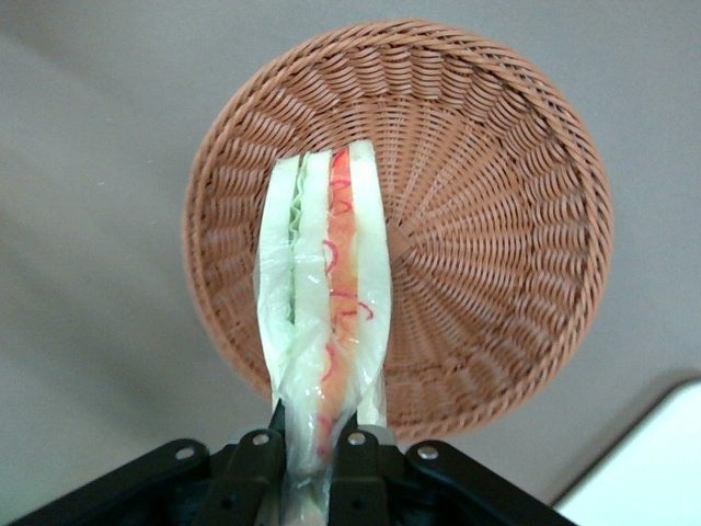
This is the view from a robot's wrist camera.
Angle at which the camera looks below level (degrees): 76
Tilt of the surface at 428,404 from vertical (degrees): 32
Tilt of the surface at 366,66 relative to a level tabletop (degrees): 59
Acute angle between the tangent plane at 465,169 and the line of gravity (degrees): 86
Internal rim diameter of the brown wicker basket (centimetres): 27
